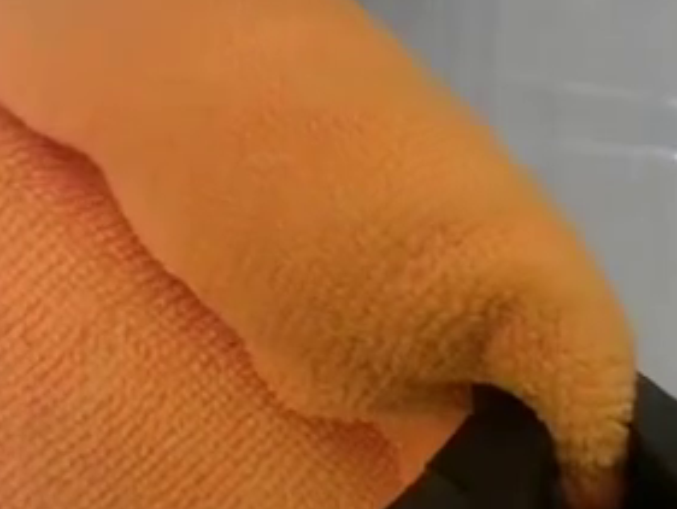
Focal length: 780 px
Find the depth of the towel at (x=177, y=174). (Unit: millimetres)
roughly 114 mm

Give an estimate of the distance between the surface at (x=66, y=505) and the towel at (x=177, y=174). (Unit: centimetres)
roughly 4.9 cm

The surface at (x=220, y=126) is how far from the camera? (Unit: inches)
roughly 4.4 in

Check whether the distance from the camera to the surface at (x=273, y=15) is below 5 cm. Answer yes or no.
no

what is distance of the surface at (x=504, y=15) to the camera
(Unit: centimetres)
roughly 17.3 cm

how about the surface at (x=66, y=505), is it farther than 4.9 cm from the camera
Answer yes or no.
yes

